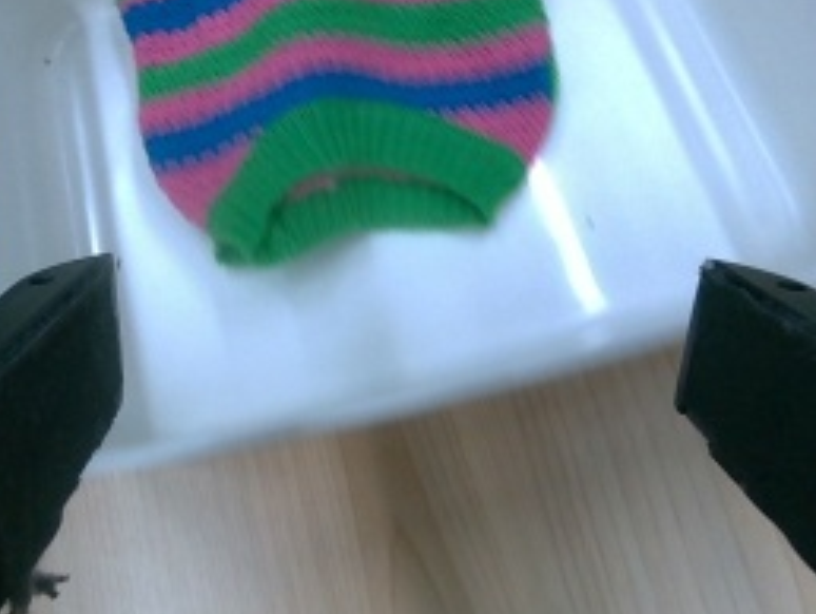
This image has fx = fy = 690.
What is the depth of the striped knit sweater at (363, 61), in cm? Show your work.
Actual size ≈ 14.9 cm
Endpoints: (139, 101), (544, 30)
Size in the image = √((544 − 139)² + (101 − 30)²) = 411 px
Distance from the camera = focal length × actual size ÷ size in the image = 690 × 14.9 ÷ 411 = 25.0 cm
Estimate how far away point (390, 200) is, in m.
0.242
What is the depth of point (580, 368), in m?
0.231
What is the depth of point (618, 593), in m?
0.210
